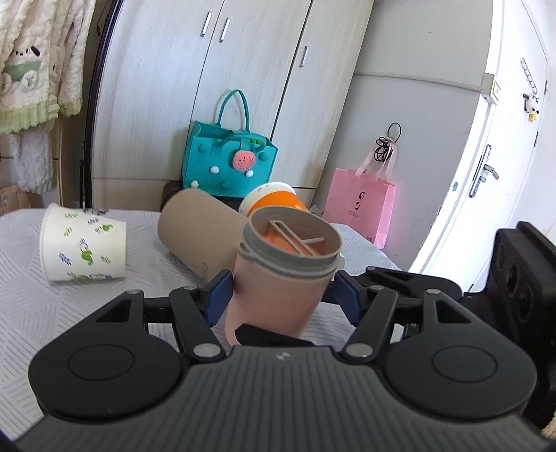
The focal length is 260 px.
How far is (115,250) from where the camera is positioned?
7.19 inches

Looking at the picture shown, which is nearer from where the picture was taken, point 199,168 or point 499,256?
point 499,256

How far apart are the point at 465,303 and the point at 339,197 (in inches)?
37.72

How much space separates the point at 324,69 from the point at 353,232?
853mm

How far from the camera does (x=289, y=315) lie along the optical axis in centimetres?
14.3

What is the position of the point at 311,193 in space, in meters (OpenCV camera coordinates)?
(0.155, -0.107, 1.324)

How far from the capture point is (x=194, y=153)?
72.5cm

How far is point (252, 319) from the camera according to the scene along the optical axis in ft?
0.492

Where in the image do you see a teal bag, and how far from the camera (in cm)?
(229, 167), 80.0 cm

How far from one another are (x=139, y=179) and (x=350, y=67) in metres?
1.045

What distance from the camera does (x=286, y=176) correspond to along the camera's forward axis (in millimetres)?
1184

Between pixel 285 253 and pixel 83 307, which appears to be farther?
pixel 83 307

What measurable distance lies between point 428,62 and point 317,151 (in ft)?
2.201

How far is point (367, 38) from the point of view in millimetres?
1032

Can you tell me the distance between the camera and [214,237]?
0.220m

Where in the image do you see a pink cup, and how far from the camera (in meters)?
(274, 295), 0.135 meters

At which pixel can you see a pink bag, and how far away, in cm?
(361, 208), 98.2 cm

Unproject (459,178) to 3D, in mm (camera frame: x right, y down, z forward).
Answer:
(612, -123, 729)

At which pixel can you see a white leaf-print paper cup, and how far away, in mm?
(83, 253), 163 mm

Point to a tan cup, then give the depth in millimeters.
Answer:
(198, 236), 224 millimeters

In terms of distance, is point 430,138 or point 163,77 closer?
point 163,77

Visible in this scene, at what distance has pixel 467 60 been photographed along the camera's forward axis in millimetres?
611
